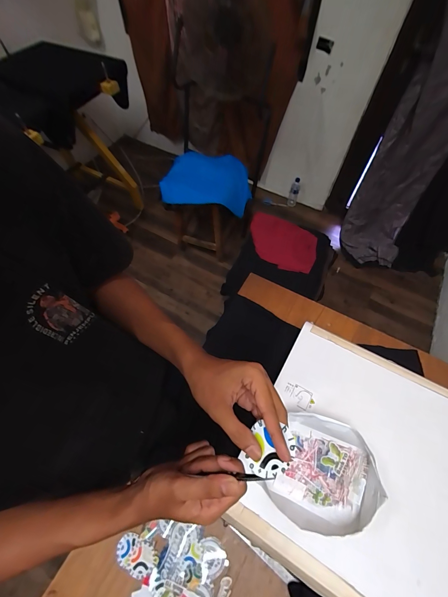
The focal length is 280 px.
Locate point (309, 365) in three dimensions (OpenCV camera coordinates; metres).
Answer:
(0.176, 0.138, 0.569)

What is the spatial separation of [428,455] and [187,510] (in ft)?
1.470

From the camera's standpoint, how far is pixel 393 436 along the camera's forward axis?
50.2 cm

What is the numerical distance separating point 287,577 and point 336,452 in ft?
0.947

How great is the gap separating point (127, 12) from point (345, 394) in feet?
8.003

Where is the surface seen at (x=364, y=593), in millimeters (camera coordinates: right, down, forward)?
(202, 426, 398)

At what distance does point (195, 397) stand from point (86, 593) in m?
0.533

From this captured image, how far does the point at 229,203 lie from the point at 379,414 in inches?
49.50

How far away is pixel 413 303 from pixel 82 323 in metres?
1.956

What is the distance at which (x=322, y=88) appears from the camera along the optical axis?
1.547 meters

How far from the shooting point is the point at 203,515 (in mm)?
293

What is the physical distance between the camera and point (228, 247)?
194.9 centimetres

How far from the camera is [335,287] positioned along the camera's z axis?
1.790m

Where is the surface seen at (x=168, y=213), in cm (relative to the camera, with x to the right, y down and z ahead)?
(-42.8, -65.1, 210.8)

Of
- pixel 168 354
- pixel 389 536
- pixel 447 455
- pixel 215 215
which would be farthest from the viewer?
pixel 215 215

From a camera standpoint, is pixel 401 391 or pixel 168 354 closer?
pixel 168 354

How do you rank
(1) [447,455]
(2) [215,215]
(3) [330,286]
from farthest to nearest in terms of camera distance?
1. (3) [330,286]
2. (2) [215,215]
3. (1) [447,455]

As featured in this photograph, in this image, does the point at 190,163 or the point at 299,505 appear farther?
the point at 190,163

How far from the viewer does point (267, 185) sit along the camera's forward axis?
7.185ft

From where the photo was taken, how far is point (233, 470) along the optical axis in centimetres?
30.1

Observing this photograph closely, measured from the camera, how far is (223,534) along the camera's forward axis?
56.2cm

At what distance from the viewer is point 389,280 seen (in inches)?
71.95

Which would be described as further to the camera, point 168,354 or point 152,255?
point 152,255
